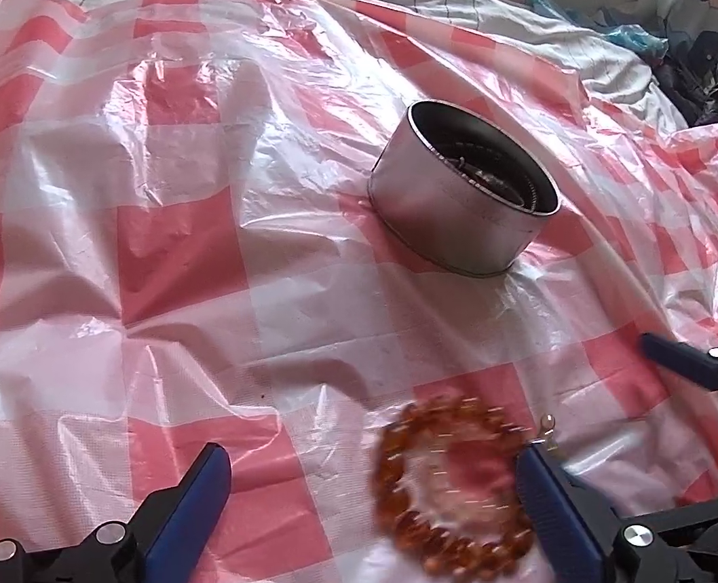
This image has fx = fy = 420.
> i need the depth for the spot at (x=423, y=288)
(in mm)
190 millimeters
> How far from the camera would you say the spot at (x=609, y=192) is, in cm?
33.5 centimeters
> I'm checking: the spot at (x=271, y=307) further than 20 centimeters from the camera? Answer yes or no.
no
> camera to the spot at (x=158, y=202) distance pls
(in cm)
17.4 centimeters
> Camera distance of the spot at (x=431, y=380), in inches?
6.5 inches
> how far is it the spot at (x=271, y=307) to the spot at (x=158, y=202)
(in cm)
7.7 centimeters
